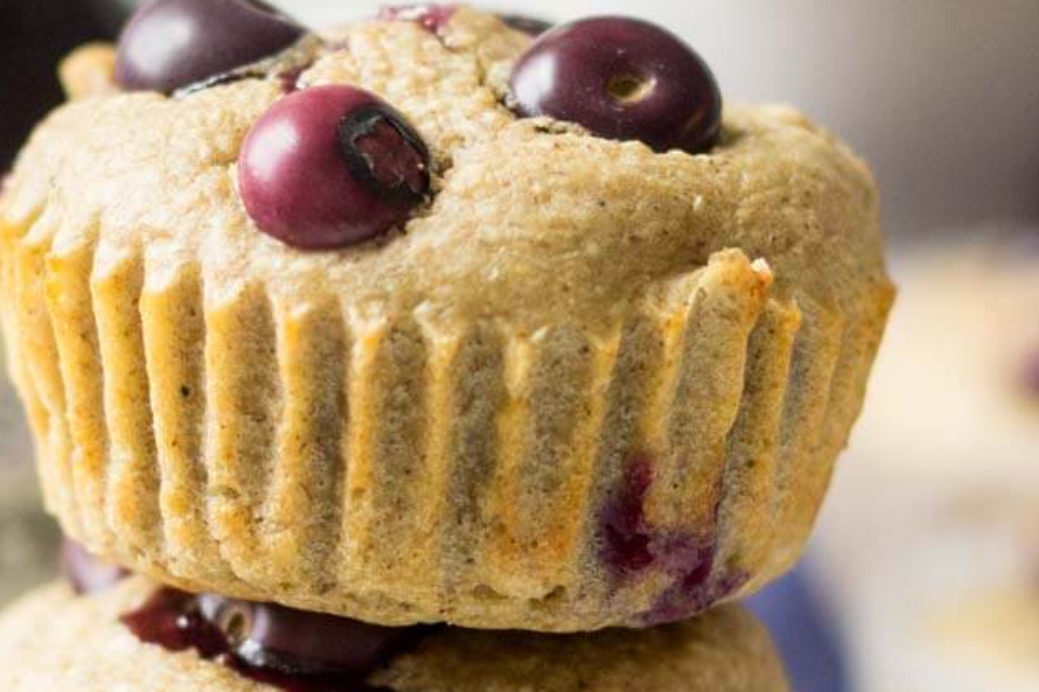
**Question:** Camera distance of the baked muffin crown at <441, 335>?
**Answer:** 48 cm

**Question:** Camera distance of the spot at <94, 689>?
**Answer:** 51 cm

**Question:** Camera distance of the spot at <241, 33>?
**Answer:** 51 cm

**Question:** Camera distance of the spot at <517, 397>?
**Answer:** 48 cm

**Question:** Camera distance of the spot at <950, 676>?
**Answer:** 67 cm

**Question:** how far is it the spot at <241, 33> to the spot at <517, 397>
**Answer:** 4 cm

**Question:** What is the direct line distance between the baked muffin crown at <441, 335> and the spot at <950, 676>?
**Answer:** 20 cm

